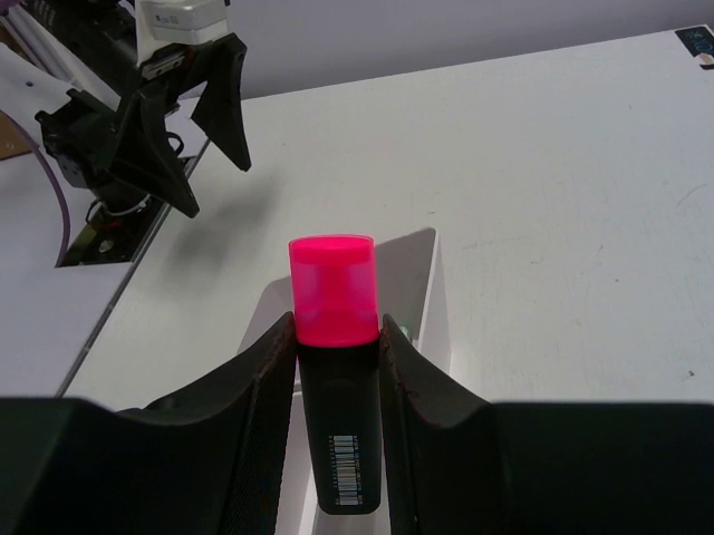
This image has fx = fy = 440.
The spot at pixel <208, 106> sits 0.425 meters from the camera.
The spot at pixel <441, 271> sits 0.262 meters from the camera.
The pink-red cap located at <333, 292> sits 0.131 meters from the camera.
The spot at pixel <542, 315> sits 0.356 meters from the camera.
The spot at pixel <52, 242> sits 0.595 meters from the camera.
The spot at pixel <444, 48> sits 0.674 meters from the camera.
